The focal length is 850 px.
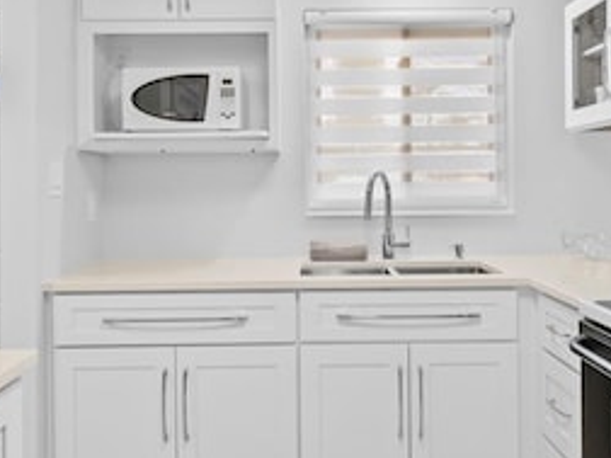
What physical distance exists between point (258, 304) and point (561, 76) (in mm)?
1774

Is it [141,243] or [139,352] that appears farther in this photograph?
[141,243]

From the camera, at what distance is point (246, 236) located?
375cm

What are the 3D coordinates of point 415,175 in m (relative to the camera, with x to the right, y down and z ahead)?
(0.49, -0.24, 3.77)

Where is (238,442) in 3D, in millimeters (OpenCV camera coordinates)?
(-230, 737, 2989)

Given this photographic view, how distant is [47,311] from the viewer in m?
2.98

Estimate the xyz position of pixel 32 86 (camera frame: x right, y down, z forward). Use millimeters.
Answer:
(-917, -484, 2854)

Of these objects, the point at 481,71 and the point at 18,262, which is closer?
the point at 18,262

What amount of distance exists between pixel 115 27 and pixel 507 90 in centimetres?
170

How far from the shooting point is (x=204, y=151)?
3.63 metres

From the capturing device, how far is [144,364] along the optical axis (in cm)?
297

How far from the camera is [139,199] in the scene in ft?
12.2

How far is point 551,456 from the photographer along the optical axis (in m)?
2.75

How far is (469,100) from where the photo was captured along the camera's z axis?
3.76 m

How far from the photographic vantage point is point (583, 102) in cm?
318

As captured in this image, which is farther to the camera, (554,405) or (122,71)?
(122,71)

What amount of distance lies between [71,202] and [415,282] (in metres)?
1.35

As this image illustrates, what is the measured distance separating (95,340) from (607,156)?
2318 mm

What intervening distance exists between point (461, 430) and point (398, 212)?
3.55 ft

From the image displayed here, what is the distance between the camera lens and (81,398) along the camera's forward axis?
2974 mm

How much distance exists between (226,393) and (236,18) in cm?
144
